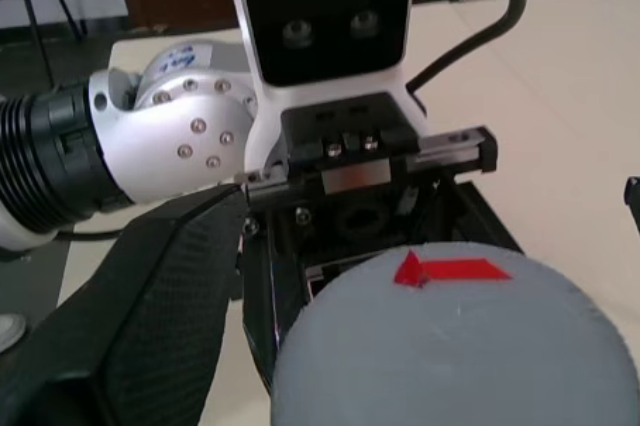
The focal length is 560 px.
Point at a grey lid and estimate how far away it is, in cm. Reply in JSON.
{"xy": [451, 391], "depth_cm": 6.6}
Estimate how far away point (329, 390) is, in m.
0.067
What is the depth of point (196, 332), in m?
0.074
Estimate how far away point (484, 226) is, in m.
0.154
